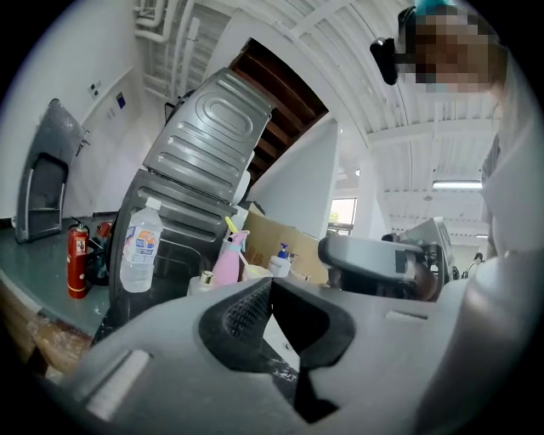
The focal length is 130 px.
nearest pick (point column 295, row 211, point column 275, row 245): point column 275, row 245
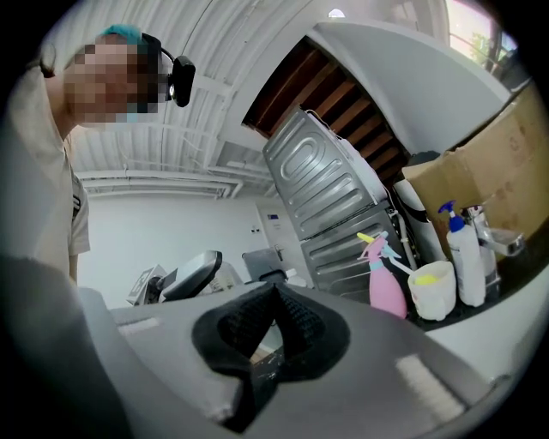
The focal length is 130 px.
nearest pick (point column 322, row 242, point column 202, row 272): point column 202, row 272
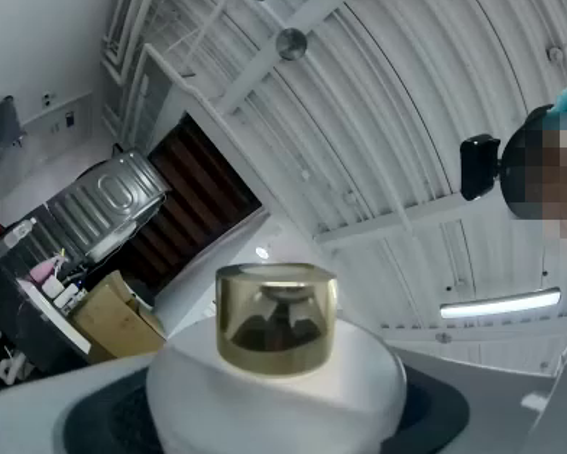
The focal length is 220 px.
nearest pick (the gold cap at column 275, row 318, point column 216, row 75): gold cap at column 275, row 318
